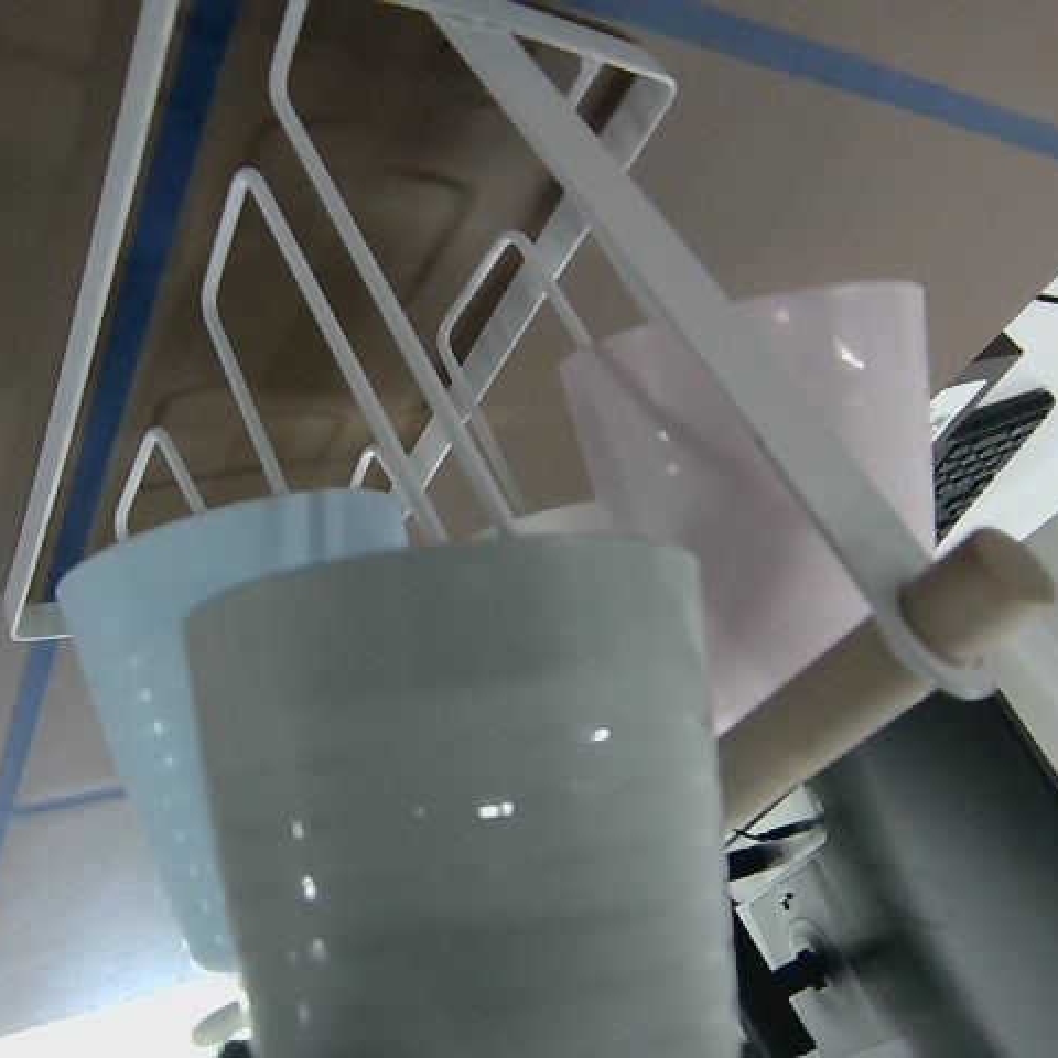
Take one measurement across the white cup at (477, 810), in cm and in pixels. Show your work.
Real size ≈ 5.7 cm
Opposite edges: (216, 833), (717, 790)
Size in pixels = √((717 − 216)² + (833 − 790)²) = 503 px
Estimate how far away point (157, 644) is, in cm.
18.7
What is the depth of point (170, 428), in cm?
30.3
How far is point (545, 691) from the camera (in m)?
0.100
